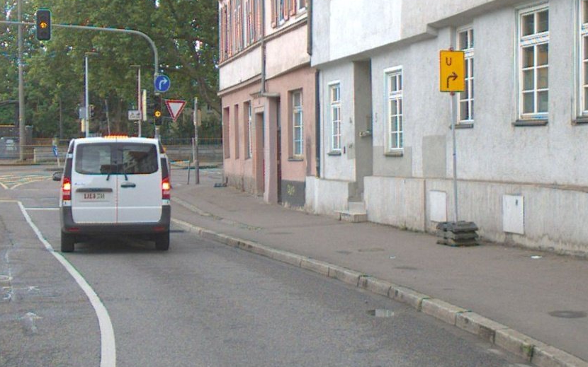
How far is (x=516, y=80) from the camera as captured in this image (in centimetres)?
1749

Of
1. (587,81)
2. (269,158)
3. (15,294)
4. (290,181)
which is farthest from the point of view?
(269,158)

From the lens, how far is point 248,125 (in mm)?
38719

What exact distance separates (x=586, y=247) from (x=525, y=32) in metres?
3.76

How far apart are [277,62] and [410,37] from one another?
1154 cm

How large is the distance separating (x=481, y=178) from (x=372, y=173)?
7336 millimetres

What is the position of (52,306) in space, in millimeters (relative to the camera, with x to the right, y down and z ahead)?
(-2580, 1248, 12166)

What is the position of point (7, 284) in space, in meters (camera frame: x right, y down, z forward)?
(-3.62, 1.22, 14.39)

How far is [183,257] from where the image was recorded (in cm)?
1840

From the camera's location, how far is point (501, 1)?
17.4 metres

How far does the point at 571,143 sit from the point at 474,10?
3.56 metres

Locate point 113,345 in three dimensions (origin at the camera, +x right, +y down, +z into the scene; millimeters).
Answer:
(-1507, 1292, 9553)

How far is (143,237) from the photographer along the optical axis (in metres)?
19.8

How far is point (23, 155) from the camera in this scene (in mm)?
61735

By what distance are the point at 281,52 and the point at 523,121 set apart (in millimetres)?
15479

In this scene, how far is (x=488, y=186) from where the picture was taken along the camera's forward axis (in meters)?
18.2

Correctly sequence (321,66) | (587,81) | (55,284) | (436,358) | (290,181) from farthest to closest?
1. (290,181)
2. (321,66)
3. (587,81)
4. (55,284)
5. (436,358)

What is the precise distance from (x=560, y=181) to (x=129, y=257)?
682cm

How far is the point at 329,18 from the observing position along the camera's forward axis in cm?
2714

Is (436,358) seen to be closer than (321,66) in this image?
Yes

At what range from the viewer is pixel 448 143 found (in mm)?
20108

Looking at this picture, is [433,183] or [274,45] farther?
[274,45]

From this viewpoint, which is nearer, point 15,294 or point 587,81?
point 15,294
